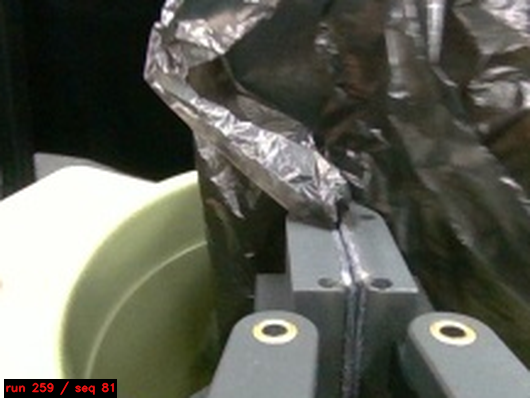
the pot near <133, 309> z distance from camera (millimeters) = 197
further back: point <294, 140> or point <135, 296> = point <135, 296>
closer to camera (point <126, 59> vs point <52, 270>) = point <52, 270>
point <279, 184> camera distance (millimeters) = 107
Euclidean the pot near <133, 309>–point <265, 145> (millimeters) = 113
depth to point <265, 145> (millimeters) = 110
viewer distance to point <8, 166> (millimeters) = 1631
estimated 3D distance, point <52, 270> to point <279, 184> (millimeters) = 422
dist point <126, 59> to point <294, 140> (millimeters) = 1492
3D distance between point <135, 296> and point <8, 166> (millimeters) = 1614
